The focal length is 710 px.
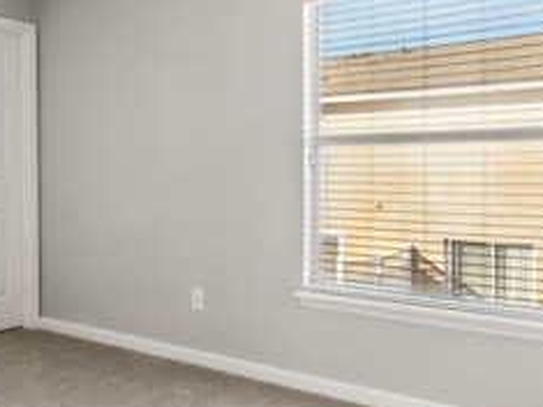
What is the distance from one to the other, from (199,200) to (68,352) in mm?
1229

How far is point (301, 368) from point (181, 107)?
155cm

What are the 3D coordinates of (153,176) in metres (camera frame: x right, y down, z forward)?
(-0.70, -0.16, 4.13)

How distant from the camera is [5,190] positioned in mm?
4564

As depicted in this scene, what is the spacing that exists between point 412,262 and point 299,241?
56 cm

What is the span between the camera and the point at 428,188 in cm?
335

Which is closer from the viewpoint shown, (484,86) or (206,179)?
(484,86)

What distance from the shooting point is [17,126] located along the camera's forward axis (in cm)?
459

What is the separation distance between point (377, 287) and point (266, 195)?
0.71 m

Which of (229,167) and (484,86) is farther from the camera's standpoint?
(229,167)

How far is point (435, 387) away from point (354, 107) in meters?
1.31

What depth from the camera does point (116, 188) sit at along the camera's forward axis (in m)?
4.30

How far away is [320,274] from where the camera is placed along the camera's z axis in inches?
144

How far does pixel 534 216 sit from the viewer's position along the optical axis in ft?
10.2

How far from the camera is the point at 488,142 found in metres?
3.19

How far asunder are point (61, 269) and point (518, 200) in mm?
2850

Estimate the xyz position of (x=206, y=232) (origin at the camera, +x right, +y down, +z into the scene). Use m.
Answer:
(-0.37, 0.16, 3.95)

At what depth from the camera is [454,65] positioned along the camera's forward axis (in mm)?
3242

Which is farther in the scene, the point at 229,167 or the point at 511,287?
the point at 229,167

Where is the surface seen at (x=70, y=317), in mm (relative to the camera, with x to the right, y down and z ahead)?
(-1331, 753, 4578)

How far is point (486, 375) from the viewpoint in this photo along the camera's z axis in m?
3.21
